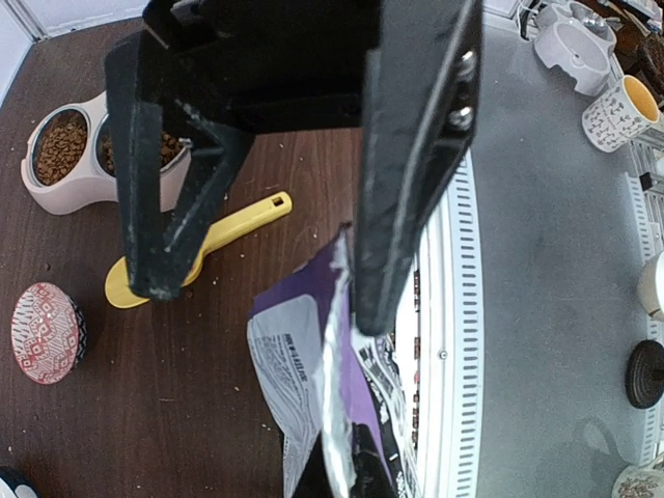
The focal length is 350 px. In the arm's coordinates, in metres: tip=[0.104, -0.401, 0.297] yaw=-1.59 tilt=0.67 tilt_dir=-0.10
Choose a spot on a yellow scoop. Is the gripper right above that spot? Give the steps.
Yellow scoop: at (268, 210)
Where the gripper would land: (328, 371)
Offset right in the picture ≈ -0.068 m
Offset up in the picture ≈ 0.172 m
Picture right, in the arm's axes = (cos(yaw), sin(yaw)) = (cos(-1.59), sin(-1.59)) = (-0.019, -1.000)
Picture up, in the arm's axes = (-sin(yaw), cos(yaw)) = (1.000, -0.019)
Move = offset right × picture right + offset up × picture up = -0.068 × (-0.019, -1.000) + 0.172 × (1.000, -0.019) = (0.173, 0.065) m
New position = tip + move = (0.104, -0.401) + (0.173, 0.065) = (0.277, -0.336) m
Length of the move = √(0.173² + 0.065²) = 0.185 m
Lined up (within 0.02 m)? 0.185 ≥ 0.02, so no
